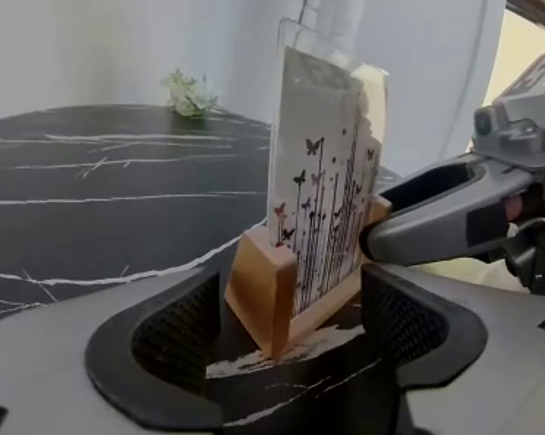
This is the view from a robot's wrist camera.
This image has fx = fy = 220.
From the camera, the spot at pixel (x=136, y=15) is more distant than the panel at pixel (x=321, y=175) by 24.1cm.
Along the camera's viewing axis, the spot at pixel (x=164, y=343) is 8.0cm out.
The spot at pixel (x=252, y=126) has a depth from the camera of 46.9cm.
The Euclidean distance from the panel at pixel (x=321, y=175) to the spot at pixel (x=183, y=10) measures 72.8cm.
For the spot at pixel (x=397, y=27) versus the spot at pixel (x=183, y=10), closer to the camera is the spot at pixel (x=183, y=10).
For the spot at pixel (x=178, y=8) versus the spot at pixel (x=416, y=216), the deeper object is the spot at pixel (x=178, y=8).
